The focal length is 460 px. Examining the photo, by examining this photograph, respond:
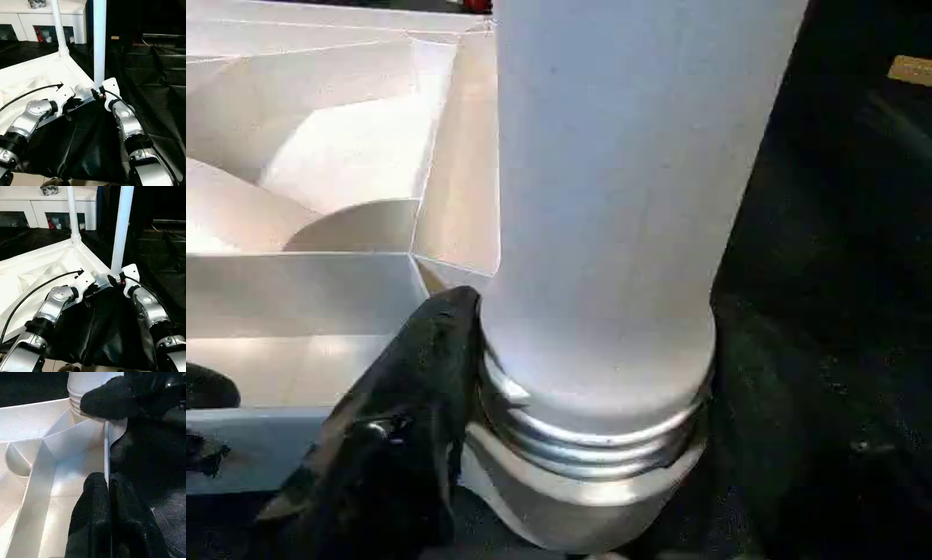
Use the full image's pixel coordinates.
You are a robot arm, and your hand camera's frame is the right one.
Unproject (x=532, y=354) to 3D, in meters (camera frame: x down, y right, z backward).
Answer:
(0.013, -0.005, -0.082)

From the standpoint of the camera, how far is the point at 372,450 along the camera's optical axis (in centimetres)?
6.0

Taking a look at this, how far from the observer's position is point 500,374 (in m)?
0.086

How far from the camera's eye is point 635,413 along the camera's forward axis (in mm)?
82

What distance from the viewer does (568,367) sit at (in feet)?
0.263

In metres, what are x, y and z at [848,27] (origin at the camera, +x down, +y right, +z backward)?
(-0.211, 0.241, -0.382)

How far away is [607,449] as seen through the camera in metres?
0.084

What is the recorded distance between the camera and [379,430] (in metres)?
0.062

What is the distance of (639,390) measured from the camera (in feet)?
0.267

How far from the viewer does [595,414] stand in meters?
0.081

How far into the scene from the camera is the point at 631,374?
0.081 meters

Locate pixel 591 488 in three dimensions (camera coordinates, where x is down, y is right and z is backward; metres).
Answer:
(0.040, 0.006, -0.088)
